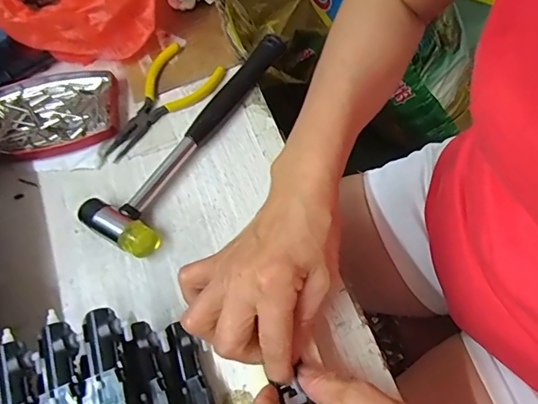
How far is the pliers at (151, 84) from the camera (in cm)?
40.5
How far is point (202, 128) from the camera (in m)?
0.37
